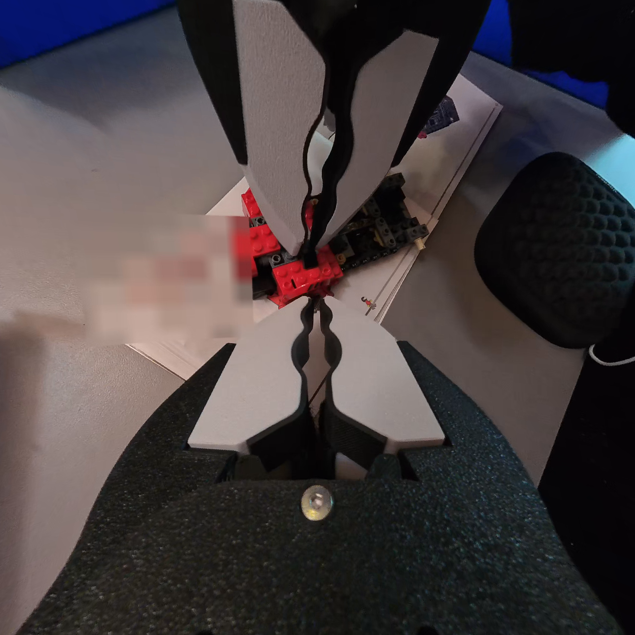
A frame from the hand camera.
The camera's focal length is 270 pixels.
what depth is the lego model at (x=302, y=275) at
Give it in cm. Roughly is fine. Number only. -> 15
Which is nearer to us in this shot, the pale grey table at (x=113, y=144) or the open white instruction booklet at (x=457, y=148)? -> pale grey table
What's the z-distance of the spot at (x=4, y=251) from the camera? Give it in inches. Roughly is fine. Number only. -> 5
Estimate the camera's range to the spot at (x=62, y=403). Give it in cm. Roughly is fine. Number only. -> 13
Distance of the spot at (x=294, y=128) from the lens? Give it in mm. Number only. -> 92
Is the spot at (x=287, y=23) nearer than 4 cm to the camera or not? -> No.
